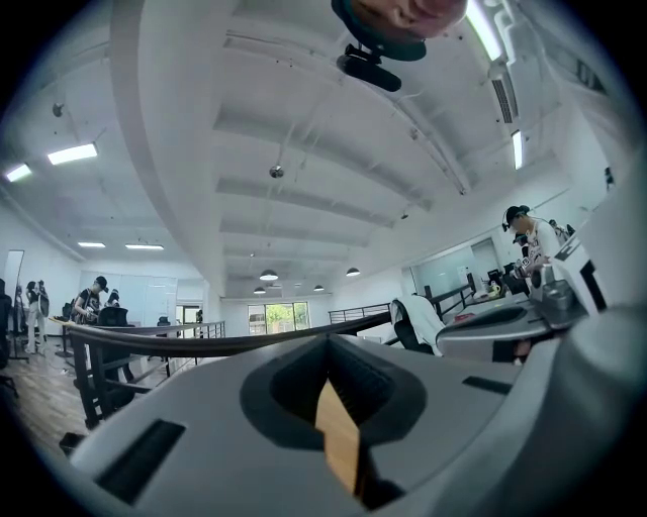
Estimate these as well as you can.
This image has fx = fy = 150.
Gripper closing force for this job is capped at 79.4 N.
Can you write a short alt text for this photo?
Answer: Fisheye view from a gripper in a bright white workspace, with several people standing in the background.
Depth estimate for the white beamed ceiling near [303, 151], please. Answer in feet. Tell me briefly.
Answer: Looking through the camera, the white beamed ceiling near [303, 151] is about 7.3 feet away.
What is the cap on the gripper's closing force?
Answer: The gripper's closing force is capped at 79.4 N.
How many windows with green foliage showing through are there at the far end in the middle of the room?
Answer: One window
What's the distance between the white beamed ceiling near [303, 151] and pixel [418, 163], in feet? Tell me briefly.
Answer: The white beamed ceiling near [303, 151] and pixel [418, 163] sit about 7.3 feet from each other.
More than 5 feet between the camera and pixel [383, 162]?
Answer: Yes
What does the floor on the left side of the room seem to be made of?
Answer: It looks like wood or wood-effect planks.
